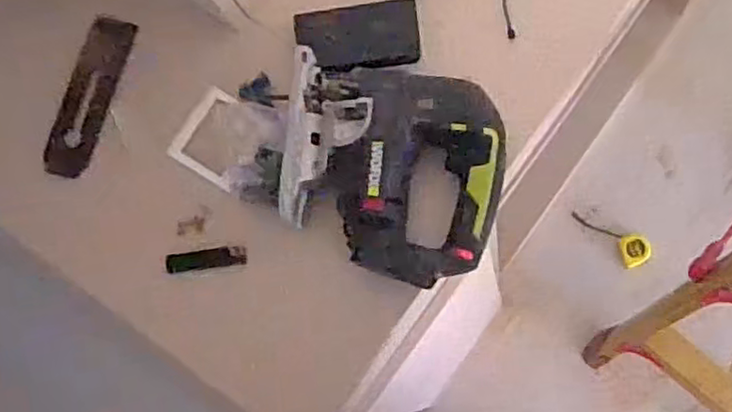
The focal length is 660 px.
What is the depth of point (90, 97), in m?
0.697
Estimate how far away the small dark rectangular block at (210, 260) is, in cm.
65.8
